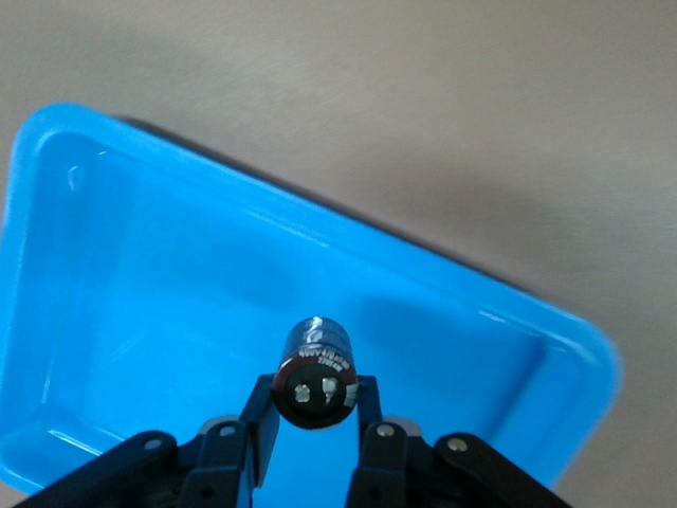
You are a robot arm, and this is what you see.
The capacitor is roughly 1.1 in across.
